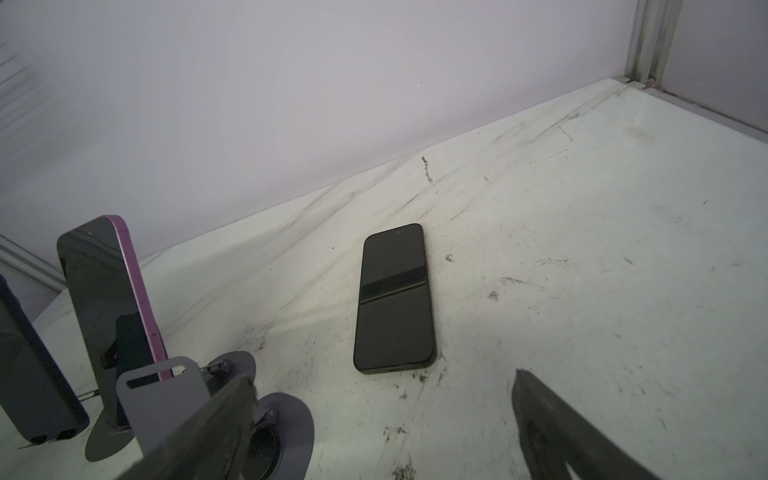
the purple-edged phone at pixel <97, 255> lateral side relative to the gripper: Left
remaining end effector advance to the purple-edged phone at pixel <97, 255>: 11 centimeters
